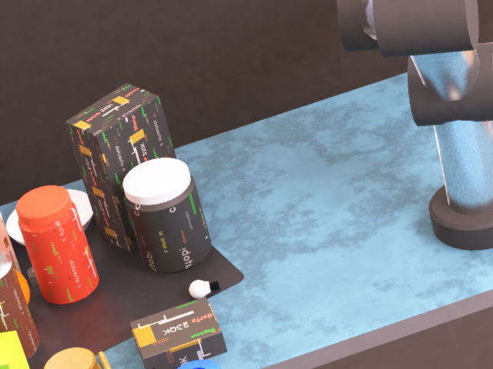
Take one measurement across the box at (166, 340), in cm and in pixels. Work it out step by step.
Actual size ≈ 9.0 cm
Endpoints: (138, 350), (217, 323)
Size in the image = √((217 − 138)² + (350 − 323)²) = 83 px
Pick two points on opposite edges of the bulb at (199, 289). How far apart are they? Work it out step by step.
Actual size ≈ 3.5 cm
Endpoints: (189, 289), (220, 289)
Size in the image = 220 − 189 = 31 px
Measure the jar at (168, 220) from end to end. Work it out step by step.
Actual size ≈ 13.5 cm
Endpoints: (150, 160), (183, 270)
Size in the image = √((183 − 150)² + (270 − 160)²) = 115 px
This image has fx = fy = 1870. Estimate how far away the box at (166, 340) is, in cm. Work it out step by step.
Depth = focal length × actual size ÷ size in the image = 1870 × 9.0 ÷ 83 = 202.8 cm
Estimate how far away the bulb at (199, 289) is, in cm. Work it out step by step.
Depth = focal length × actual size ÷ size in the image = 1870 × 3.5 ÷ 31 = 211.1 cm
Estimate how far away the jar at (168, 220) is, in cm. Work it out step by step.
Depth = focal length × actual size ÷ size in the image = 1870 × 13.5 ÷ 115 = 219.5 cm
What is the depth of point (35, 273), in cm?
216.9
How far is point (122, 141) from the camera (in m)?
2.18
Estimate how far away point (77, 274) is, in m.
2.16
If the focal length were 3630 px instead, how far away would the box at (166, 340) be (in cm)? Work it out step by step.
Depth = focal length × actual size ÷ size in the image = 3630 × 9.0 ÷ 83 = 393.6 cm
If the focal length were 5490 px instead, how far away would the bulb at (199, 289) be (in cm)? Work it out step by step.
Depth = focal length × actual size ÷ size in the image = 5490 × 3.5 ÷ 31 = 619.8 cm
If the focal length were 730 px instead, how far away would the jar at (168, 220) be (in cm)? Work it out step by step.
Depth = focal length × actual size ÷ size in the image = 730 × 13.5 ÷ 115 = 85.7 cm
